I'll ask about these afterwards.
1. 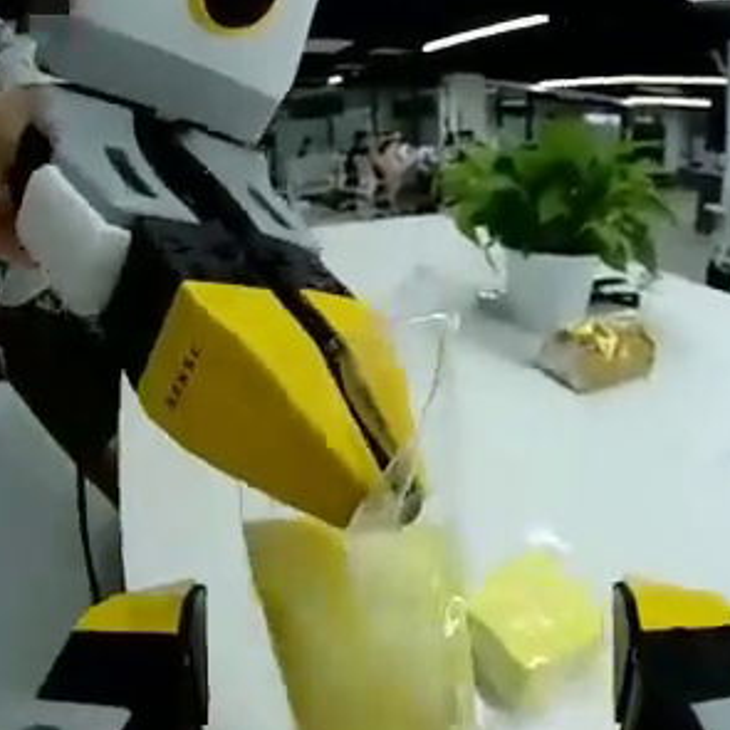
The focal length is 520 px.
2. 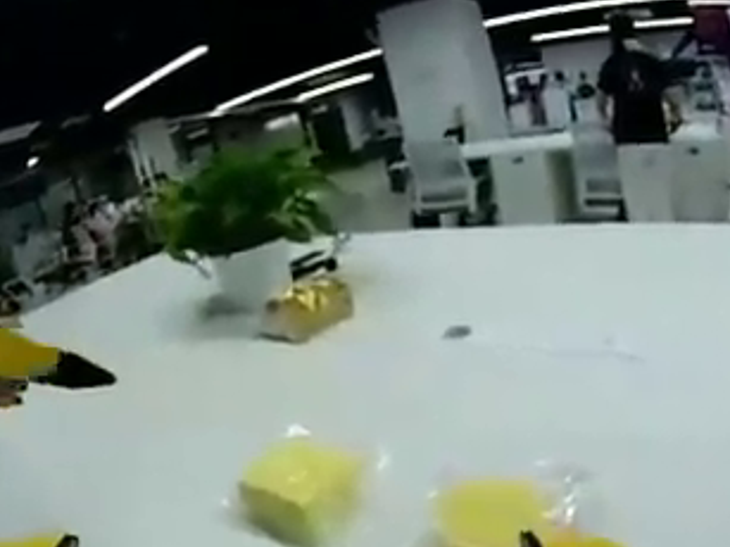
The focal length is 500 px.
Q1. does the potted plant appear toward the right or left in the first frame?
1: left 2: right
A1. 2: right

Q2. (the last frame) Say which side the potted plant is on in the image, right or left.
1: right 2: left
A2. 2: left

